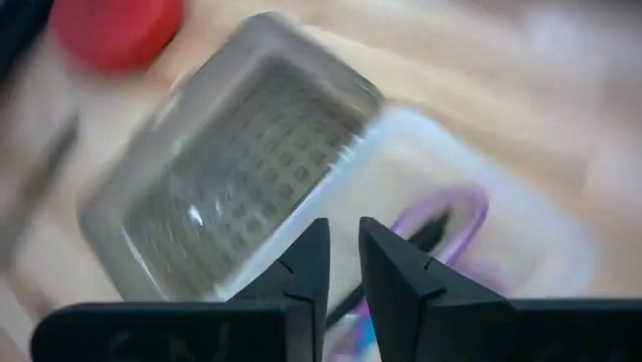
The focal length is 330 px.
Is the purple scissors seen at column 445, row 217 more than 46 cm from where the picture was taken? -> No.
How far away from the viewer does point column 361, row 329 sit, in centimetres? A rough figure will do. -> 21 cm.
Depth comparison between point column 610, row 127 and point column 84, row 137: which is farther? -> Point column 84, row 137.
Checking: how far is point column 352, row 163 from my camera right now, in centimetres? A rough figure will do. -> 23 cm.
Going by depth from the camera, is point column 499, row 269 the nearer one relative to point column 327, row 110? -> Yes.
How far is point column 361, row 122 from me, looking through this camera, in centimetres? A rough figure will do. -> 24 cm.
